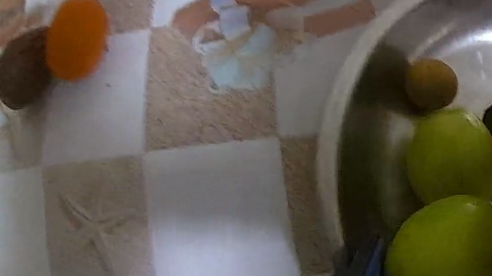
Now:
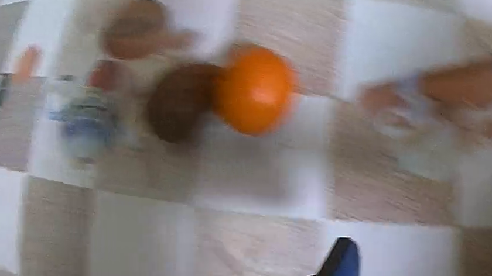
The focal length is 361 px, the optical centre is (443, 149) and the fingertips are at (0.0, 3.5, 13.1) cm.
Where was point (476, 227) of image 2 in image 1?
[299, 134]
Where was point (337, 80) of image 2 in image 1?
[154, 10]
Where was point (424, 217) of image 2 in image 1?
[240, 132]
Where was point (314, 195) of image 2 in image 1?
[133, 129]
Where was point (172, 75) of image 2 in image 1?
[14, 44]
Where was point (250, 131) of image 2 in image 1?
[71, 78]
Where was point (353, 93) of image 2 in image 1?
[169, 19]
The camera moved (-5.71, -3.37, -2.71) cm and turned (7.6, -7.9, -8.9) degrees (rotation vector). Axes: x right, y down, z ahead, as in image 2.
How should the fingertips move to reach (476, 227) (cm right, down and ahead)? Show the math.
In image 1: (299, 134)
Lens distortion: small
With the camera's turn undone = (299, 134) rotated by (-7.6, 7.9, 8.9) degrees = (354, 164)
Disparity in x = 354 - 476 = -122 px
Pixels from centre = 354 - 443 = -89 px
Depth = (focal length · move right - pixels from centre · move ahead) / disparity = (361 · (-5.71) - (-89) · (-2.71)) / (-122) = (-2061.31 - 241.19) / (-122) = -2302.5 / (-122) = 18.9 cm
Right of the camera = (x - centre x) · depth / focal length = (476 - 443) · 18.9 / 361 = 1.7 cm
Down from the camera = (y - centre y) · depth / focal length = (227 - 149) · 18.9 / 361 = 4.1 cm
From the fingertips = (right, down, depth) - fingertips = (1.7, 4.1, 18.9) - (0.0, 3.5, 13.1) = (1.7, 0.6, 5.8) cm
Is that point where the fingertips would close? no
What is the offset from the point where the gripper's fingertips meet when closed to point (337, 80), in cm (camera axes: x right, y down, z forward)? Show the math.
In image 1: (154, 10)
Lens distortion: too large to triangulate
Estimated depth ≈ 17.6 cm
Right of the camera ≈ -5.4 cm
Down from the camera ≈ -3.5 cm
From the fingertips = (right, down, depth) - fingertips = (-5.4, -3.5, 17.6) - (0.0, 3.5, 13.1) = (-5.4, -7.0, 4.5) cm
Is that point where the fingertips would close? no
